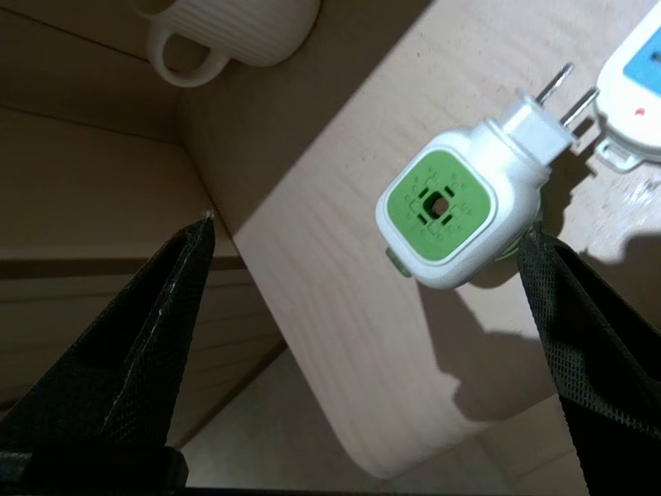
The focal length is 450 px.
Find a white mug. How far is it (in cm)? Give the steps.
Position in the image: (251, 32)
Edges: (148, 43), (300, 43)
Apparent size = 300 − 148 = 152 px
Real size ≈ 9.9 cm
Depth = focal length × real size / apparent size = 450 × 9.9 / 152 = 29.3 cm
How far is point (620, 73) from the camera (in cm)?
17.6
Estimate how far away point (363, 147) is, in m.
0.28
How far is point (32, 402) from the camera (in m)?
0.07
